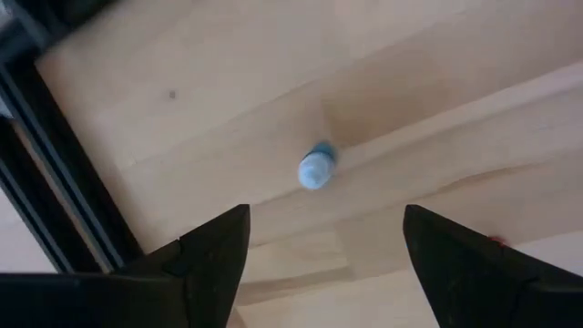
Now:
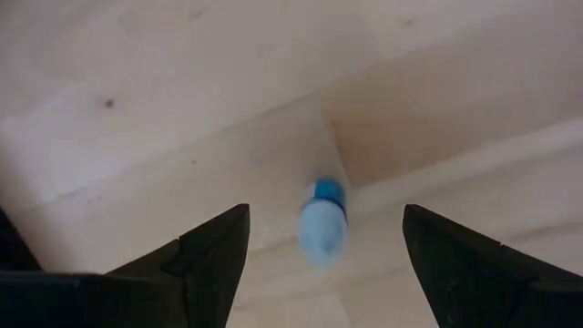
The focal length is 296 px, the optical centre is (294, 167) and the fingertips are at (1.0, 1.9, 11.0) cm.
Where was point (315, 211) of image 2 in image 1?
[310, 159]
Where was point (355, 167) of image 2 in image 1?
[342, 132]
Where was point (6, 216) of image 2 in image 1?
[100, 178]
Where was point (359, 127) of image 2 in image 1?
[343, 104]
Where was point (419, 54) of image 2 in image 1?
[383, 52]
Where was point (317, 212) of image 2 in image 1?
[311, 159]
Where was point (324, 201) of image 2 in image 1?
[318, 153]
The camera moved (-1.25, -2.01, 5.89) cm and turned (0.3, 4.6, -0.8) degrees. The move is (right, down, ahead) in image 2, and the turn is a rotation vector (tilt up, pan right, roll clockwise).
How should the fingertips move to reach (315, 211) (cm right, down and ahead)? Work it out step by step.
Same point in image 1: (310, 159)
Lens distortion: small
Corrected for the turn = (310, 159) rotated by (-0.3, -4.6, 0.8) degrees = (286, 161)
Parallax in y = 161 - 211 = -50 px
Pixels from centre = 161 - 167 = -6 px
Depth = (focal length * move down - pixels from centre * move ahead) / parallax = (296 * (-2.01) - (-6) * 5.89) / (-50) = (-594.96 - (-35.34)) / (-50) = -559.62 / (-50) = 11.2 cm
Right of the camera = (x - centre x) * depth / focal length = (315 - 294) * 11.2 / 296 = 0.8 cm
Down from the camera = (y - centre y) * depth / focal length = (211 - 167) * 11.2 / 296 = 1.7 cm
From the fingertips = (right, down, depth) - fingertips = (0.8, 1.7, 11.2) - (1.0, 1.9, 11.0) = (-0.2, -0.2, 0.2) cm
Would closing now pinch that exact spot? yes
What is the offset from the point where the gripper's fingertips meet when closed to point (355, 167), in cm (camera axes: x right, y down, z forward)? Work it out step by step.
Same point in image 1: (342, 132)
Lens distortion: small
Corrected for the turn = (342, 132) rotated by (-0.3, -4.6, 0.8) degrees = (318, 134)
Parallax in x = 318 - 355 = -37 px
Pixels from centre = 318 - 294 = 24 px
Depth = (focal length * move right - pixels from centre * move ahead) / parallax = (296 * (-1.25) - 24 * 5.89) / (-37) = (-370 - 141.36) / (-37) = -511.36 / (-37) = 13.8 cm
Right of the camera = (x - centre x) * depth / focal length = (355 - 294) * 13.8 / 296 = 2.8 cm
Down from the camera = (y - centre y) * depth / focal length = (167 - 167) * 13.8 / 296 = 0.0 cm
From the fingertips = (right, down, depth) - fingertips = (2.8, 0.0, 13.8) - (1.0, 1.9, 11.0) = (1.8, -1.9, 2.8) cm
Would closing now pinch that exact spot? no
